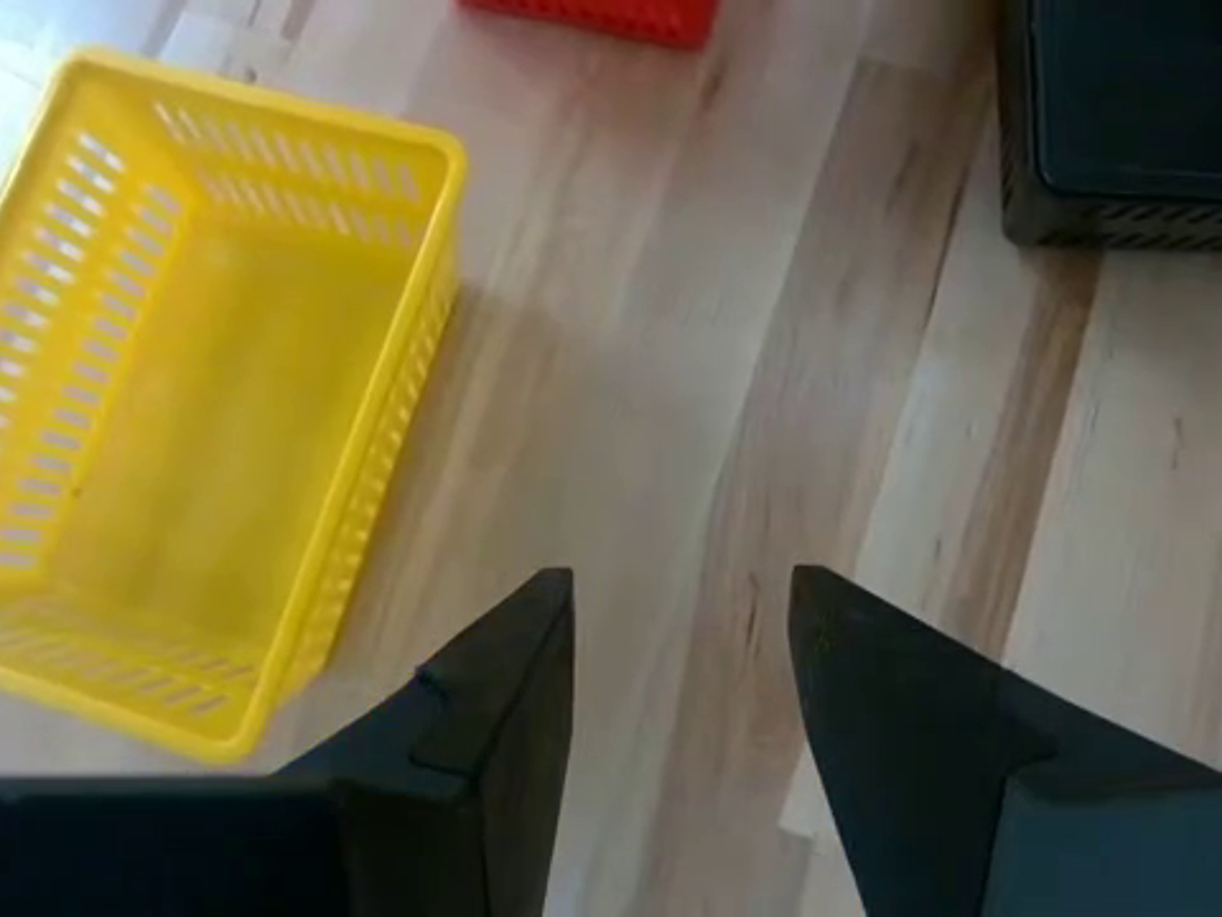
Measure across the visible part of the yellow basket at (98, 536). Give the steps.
Real span ~ 15.5 cm
Edge pixels: (41, 698), (254, 90)
Span in the image = sqrt((254 - 41)**2 + (698 - 90)**2) = 644 px
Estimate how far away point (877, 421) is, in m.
0.244
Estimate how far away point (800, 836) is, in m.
0.221
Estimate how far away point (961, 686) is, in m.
0.071
